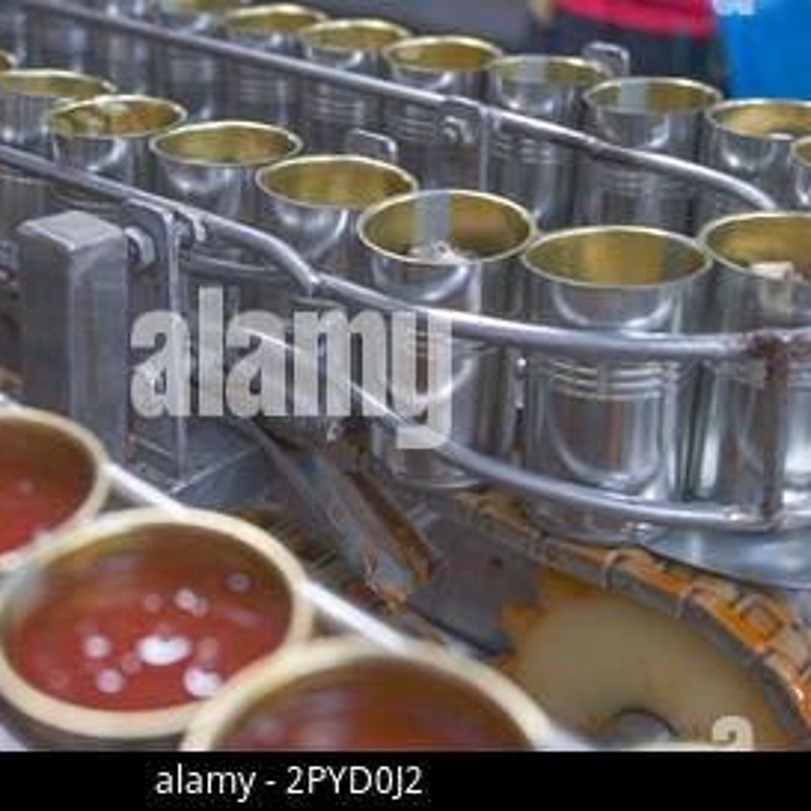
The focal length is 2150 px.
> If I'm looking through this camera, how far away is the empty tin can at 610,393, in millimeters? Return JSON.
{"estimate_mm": 511}
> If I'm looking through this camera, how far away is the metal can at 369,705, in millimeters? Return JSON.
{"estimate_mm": 384}
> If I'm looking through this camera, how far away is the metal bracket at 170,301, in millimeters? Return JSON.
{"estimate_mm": 543}
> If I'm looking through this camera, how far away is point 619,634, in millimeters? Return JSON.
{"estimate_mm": 570}
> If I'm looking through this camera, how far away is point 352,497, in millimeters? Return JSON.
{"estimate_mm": 590}
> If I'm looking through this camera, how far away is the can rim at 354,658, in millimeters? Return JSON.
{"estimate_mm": 383}
